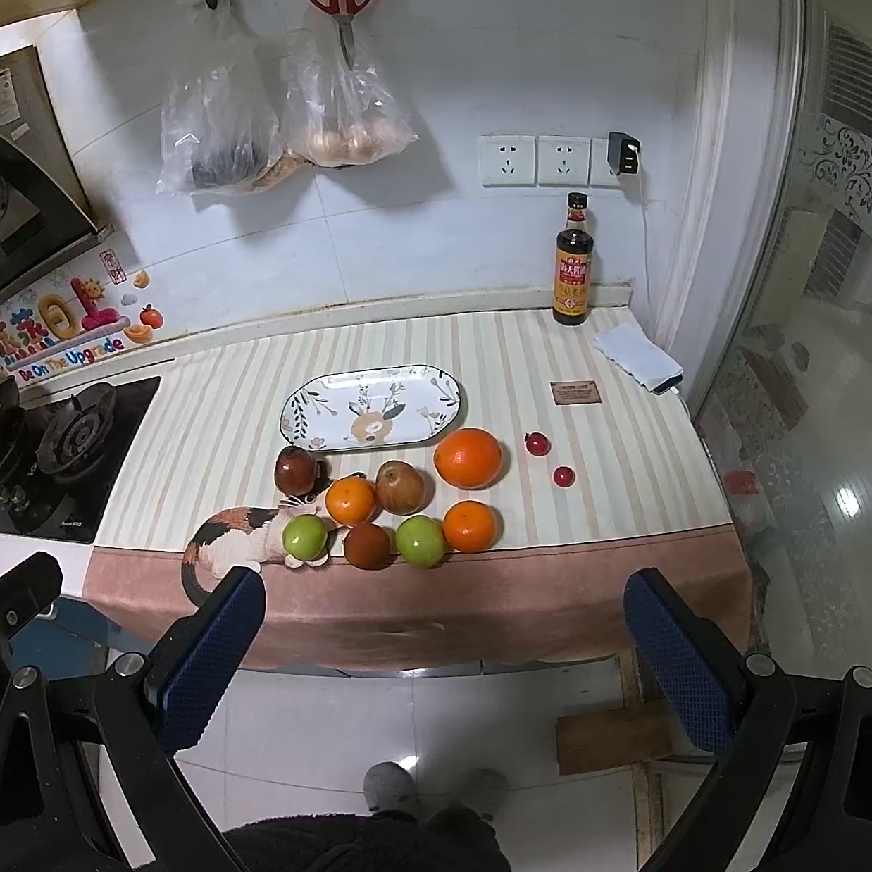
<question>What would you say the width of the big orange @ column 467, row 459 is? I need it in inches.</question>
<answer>3.4 inches</answer>
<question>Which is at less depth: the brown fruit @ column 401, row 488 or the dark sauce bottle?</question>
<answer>the brown fruit</answer>
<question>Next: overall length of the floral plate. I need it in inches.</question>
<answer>11.0 inches</answer>
